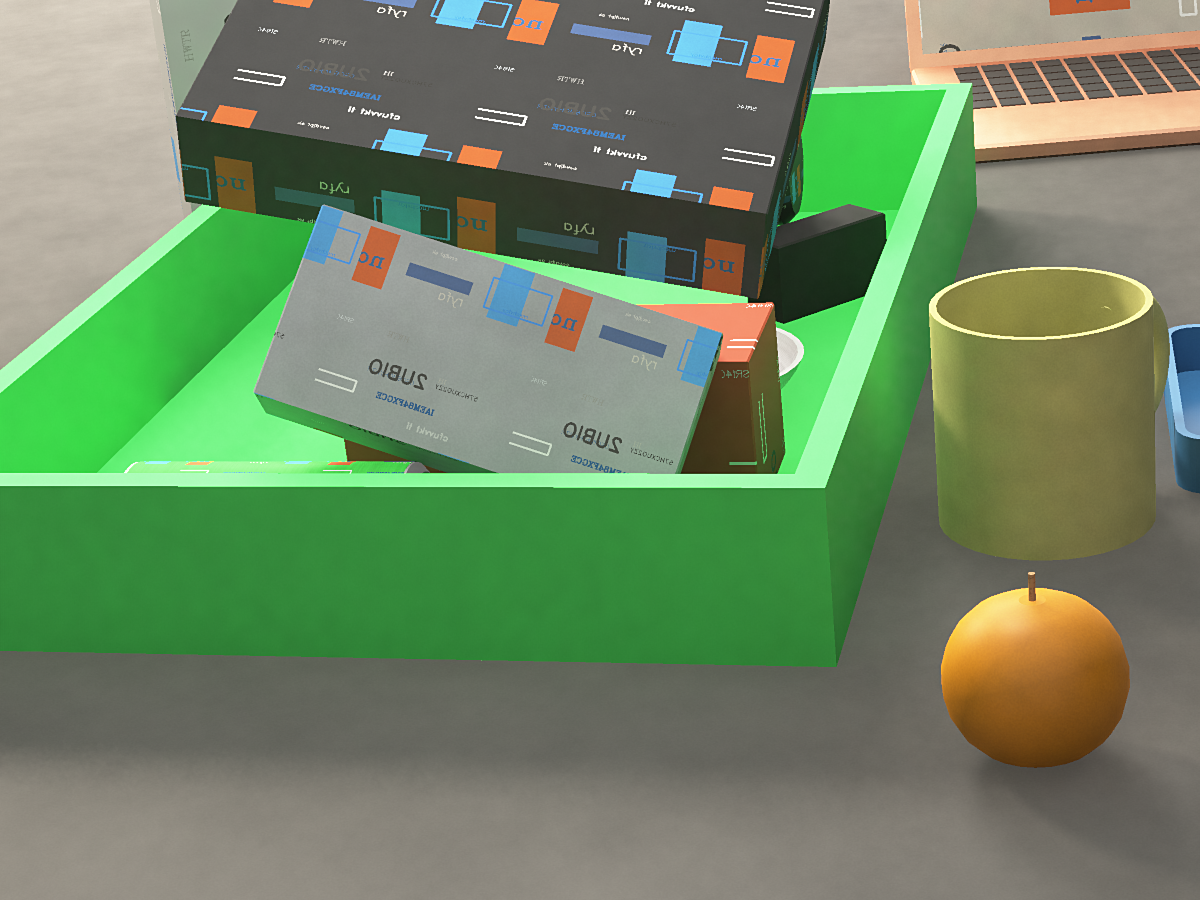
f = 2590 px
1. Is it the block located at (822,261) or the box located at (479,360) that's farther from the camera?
block
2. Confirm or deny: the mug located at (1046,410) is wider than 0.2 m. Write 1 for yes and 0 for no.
0
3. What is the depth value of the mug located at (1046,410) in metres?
1.043
